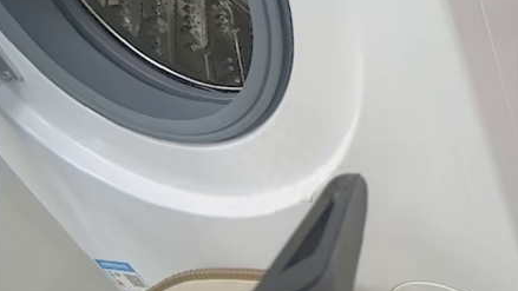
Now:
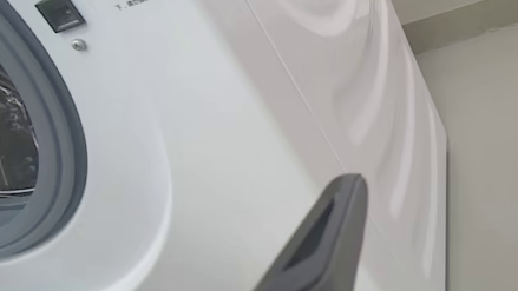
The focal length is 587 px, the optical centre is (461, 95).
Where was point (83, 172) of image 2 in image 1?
[284, 83]
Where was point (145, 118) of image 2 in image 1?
[351, 46]
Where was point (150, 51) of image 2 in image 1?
out of view
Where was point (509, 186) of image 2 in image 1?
out of view
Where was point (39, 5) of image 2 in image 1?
out of view
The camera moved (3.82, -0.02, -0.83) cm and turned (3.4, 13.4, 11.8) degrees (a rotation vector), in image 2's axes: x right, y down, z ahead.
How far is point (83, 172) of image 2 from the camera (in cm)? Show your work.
In image 1: (284, 83)
Lens distortion: too large to triangulate
Depth ≈ 42.2 cm
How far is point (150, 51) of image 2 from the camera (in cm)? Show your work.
In image 1: out of view, so can't triangulate
Depth ≈ 34.7 cm
